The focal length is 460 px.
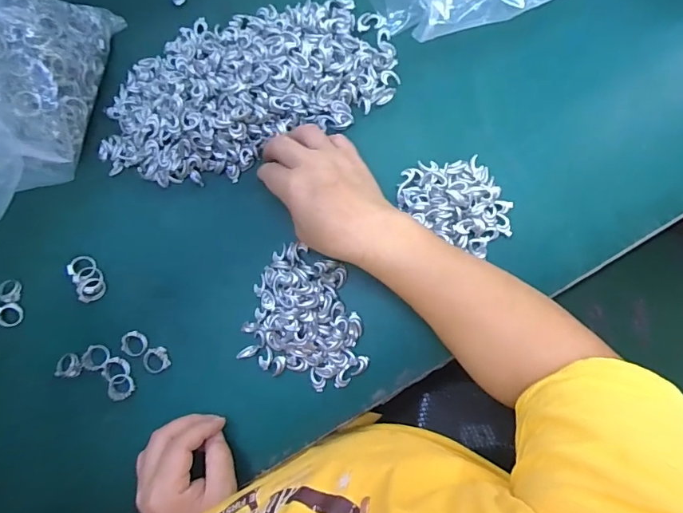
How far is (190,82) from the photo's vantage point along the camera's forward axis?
0.414m

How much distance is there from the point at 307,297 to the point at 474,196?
0.164 metres

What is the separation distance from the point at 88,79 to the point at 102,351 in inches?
9.87

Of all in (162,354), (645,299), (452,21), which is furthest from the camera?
(645,299)

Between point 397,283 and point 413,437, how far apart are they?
0.353ft

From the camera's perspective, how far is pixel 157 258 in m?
0.441

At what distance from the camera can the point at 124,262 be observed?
0.443m

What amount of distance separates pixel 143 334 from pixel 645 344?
0.989 meters

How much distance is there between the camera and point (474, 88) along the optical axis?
0.420 m

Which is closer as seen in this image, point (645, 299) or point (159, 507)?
point (159, 507)

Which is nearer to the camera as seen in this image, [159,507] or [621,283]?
[159,507]

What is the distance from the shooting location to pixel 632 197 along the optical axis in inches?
15.65

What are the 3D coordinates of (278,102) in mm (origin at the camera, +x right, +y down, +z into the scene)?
(-55, -135, 406)

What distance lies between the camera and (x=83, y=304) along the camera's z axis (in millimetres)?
424

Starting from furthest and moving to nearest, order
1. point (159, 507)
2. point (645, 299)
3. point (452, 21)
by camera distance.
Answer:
point (645, 299) > point (452, 21) > point (159, 507)

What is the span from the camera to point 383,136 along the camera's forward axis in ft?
1.373

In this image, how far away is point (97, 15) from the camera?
435 mm

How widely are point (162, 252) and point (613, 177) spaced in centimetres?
41.4

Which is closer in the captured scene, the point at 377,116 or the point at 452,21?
the point at 452,21

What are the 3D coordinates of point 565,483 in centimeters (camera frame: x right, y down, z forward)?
(10.2, 10.3, 21.0)

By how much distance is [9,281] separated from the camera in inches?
17.60

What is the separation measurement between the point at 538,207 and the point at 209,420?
336mm

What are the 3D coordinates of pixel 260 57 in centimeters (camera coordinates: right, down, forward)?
(-7.2, -17.5, 40.8)
